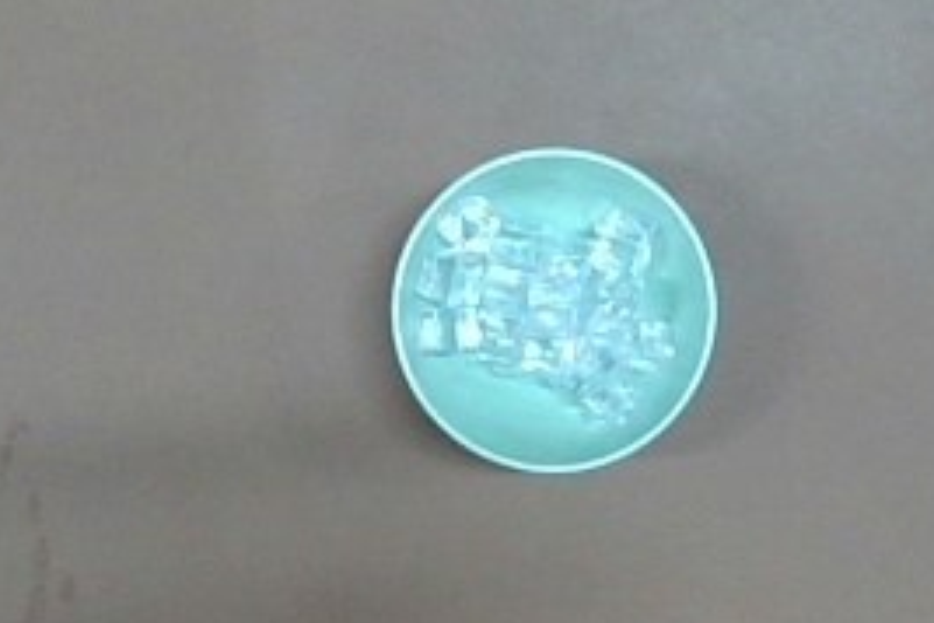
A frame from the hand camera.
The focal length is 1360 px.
**Looking at the picture, what's the actual width of the pale green bowl at (x=508, y=418), in meters? Tell me briefly.**
Roughly 0.136 m.

